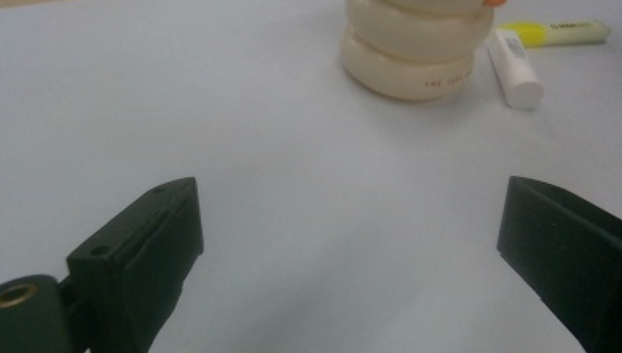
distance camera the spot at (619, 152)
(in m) Estimated at 0.235 metres.
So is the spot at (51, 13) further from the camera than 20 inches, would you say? no
